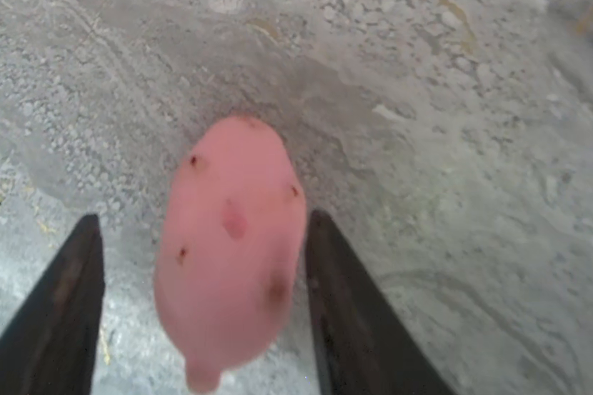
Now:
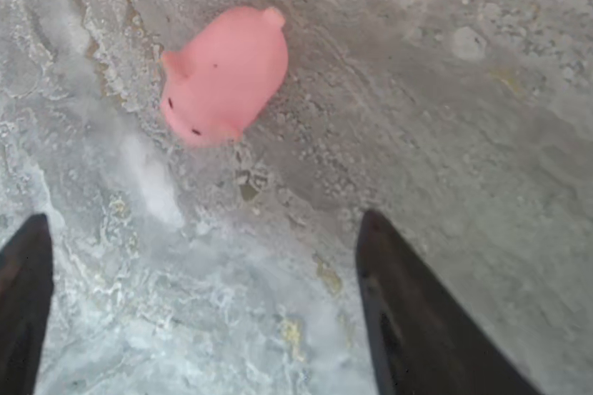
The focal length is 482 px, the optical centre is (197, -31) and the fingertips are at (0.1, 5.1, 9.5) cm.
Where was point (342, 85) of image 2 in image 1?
[94, 60]
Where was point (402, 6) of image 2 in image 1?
out of view
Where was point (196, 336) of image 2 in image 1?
out of view
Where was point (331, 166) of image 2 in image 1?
[84, 155]
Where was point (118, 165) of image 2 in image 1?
out of view
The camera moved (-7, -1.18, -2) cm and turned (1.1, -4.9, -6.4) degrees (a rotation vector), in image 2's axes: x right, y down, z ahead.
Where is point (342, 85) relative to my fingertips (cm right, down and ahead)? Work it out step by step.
In image 1: (94, 60)
Lens distortion: small
With the camera's turn undone = (94, 60) rotated by (-1.1, 4.9, 6.4) degrees = (126, 58)
Disparity in x = 126 - 342 = -216 px
Pixels from centre = 126 - 197 = -71 px
Depth = (focal length · move right - pixels from centre · move ahead) / disparity = (482 · (-7) - (-71) · (-2)) / (-216) = (-3374 - 142) / (-216) = -3516 / (-216) = 16.3 cm
Right of the camera ≈ 4.9 cm
Down from the camera ≈ 3.6 cm
Offset = (right, down, depth) - fingertips = (4.9, 3.6, 16.3) - (0.1, 5.1, 9.5) = (4.8, -1.5, 6.8) cm
Would the fingertips close on that exact spot? no
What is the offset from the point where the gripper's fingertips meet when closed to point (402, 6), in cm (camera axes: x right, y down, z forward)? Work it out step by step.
In image 1: out of view, so can't triangulate
Depth ≈ 16.5 cm
Right of the camera = (x - centre x) · depth / focal length = (402 - 197) · 16.5 / 482 = 7.0 cm
Down from the camera = (y - centre y) · depth / focal length = (6 - (-31)) · 16.5 / 482 = 1.3 cm
Offset = (right, down, depth) - fingertips = (7.0, 1.3, 16.5) - (0.1, 5.1, 9.5) = (6.9, -3.8, 7.0) cm
Would the fingertips close on that exact spot? no
